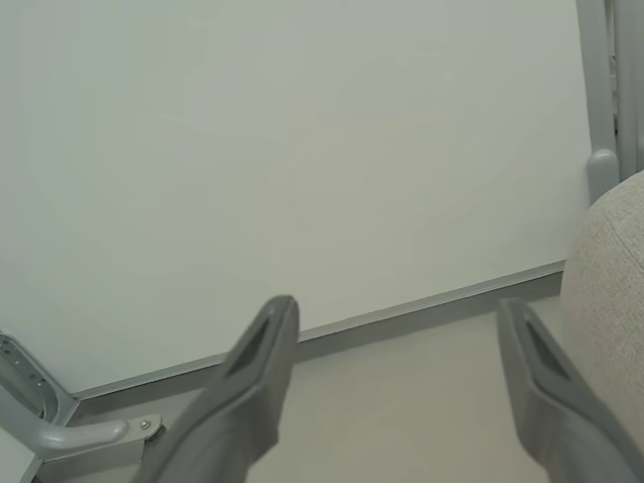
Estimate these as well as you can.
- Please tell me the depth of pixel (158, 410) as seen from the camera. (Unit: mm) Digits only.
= 877
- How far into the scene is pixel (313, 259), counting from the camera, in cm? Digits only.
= 74.1
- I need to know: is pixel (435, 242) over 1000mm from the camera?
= No
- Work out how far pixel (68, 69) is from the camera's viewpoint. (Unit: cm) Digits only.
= 64.3
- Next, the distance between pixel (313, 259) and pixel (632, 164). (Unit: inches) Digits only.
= 17.2
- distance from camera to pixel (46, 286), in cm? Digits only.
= 79.4
